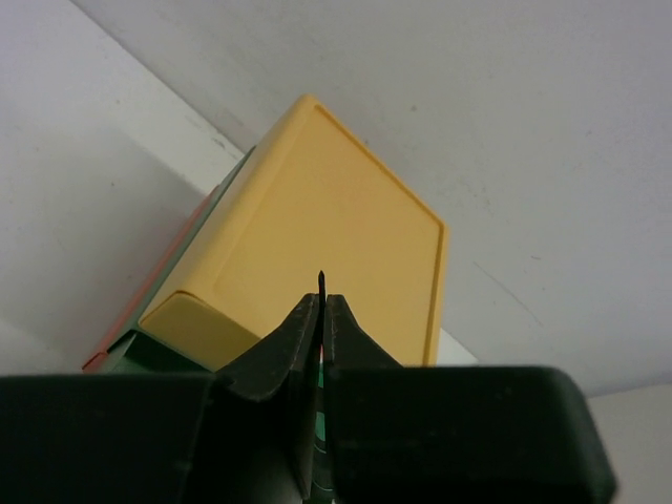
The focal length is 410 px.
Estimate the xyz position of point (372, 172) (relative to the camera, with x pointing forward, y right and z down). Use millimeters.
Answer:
(373, 30, -77)

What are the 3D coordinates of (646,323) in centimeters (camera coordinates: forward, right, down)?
(61.1, 46.4, 10.0)

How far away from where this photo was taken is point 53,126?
413 millimetres

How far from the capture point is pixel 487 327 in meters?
0.70

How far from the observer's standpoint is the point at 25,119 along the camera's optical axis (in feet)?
1.30

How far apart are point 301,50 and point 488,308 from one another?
1.570ft

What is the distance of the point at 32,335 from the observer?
1.093ft

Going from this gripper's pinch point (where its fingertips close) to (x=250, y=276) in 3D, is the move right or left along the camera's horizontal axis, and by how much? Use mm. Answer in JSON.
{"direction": "left", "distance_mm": 44}

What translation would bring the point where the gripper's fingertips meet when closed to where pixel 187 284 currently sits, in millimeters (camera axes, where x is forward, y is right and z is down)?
(56, -70, -3)

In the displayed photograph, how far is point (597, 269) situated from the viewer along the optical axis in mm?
565

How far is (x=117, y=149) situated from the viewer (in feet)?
1.48

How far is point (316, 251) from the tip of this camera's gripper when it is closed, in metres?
0.13

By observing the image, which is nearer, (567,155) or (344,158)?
(344,158)

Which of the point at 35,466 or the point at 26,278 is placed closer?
the point at 35,466

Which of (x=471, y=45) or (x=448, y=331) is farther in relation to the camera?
(x=448, y=331)

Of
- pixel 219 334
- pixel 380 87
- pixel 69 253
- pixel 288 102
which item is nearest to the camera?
pixel 219 334

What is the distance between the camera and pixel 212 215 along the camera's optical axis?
28.9cm

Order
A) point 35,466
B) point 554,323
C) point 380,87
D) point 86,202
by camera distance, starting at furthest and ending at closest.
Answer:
point 554,323
point 380,87
point 86,202
point 35,466

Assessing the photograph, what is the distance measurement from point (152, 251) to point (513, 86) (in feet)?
1.38

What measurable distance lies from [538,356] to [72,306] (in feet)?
2.32

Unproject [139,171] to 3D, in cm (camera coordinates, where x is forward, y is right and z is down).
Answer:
(45.9, -22.5, -9.7)

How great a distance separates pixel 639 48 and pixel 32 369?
60.4 cm

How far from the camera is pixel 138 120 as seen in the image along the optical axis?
1.592ft

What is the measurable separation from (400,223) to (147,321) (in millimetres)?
228

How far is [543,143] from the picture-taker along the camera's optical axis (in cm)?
46.6

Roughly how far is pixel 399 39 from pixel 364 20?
0.04 meters

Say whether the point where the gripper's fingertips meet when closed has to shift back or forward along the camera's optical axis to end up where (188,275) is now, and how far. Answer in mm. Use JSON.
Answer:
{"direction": "forward", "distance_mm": 62}
